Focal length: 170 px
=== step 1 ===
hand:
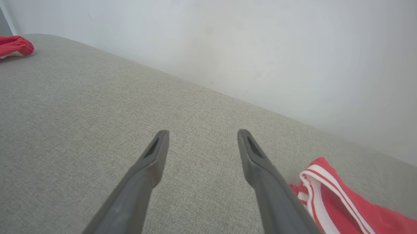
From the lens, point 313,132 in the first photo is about 30.0 cm away.
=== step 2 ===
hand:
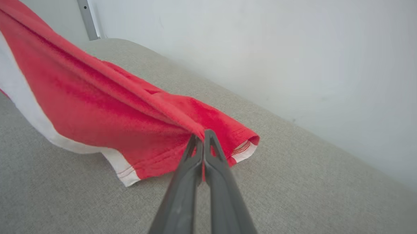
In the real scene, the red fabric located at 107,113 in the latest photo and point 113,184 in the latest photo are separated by 8.8 cm, point to point.
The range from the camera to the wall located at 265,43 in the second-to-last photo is 40.5 cm.
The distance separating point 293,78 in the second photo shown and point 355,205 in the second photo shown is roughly 29.6 cm.
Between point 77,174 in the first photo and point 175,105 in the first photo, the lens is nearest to point 77,174 in the first photo.
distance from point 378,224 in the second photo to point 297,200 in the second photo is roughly 10.0 cm
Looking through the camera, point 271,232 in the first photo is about 6.1 cm away.
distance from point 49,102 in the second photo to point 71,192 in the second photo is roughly 9.7 cm
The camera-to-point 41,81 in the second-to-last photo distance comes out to 25.0 cm.
